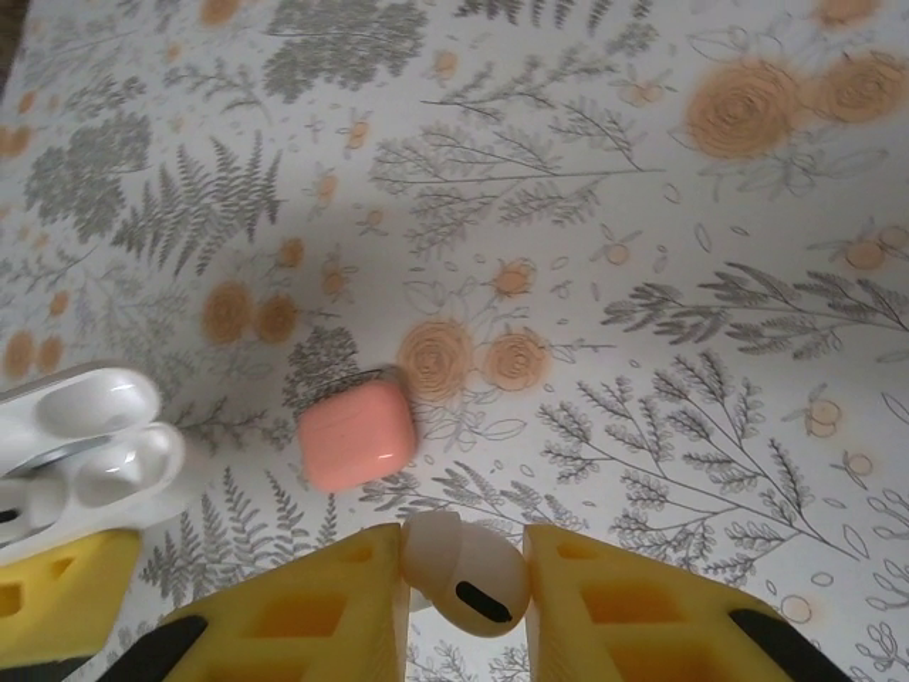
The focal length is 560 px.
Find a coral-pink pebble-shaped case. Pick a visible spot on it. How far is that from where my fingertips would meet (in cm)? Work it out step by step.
Where the fingertips would meet: pixel (465, 552), depth ~ 9.3 cm
Coral-pink pebble-shaped case: pixel (358, 439), depth ~ 25.4 cm
Forward = object depth - fingertip depth = 25.4 - 9.3 = 16.1 cm
Right of the fingertips ~ -4.7 cm
Down from the fingertips ~ 1.0 cm
Distance = sqrt(forward**2 + right**2 + down**2) = sqrt(16.1**2 + (-4.7)**2 + 1.0**2) = 16.8 cm
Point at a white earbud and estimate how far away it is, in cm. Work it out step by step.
Position in the image: (465, 567)
Edges: (403, 531), (524, 611)
Apparent size = sqrt((524 - 403)**2 + (611 - 531)**2) = 145 px
True size ~ 2.1 cm
Depth = focal length * true size / apparent size = 560 * 2.1 / 145 = 8.1 cm
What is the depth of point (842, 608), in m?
0.19
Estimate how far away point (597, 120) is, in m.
0.26
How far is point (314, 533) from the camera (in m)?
0.28
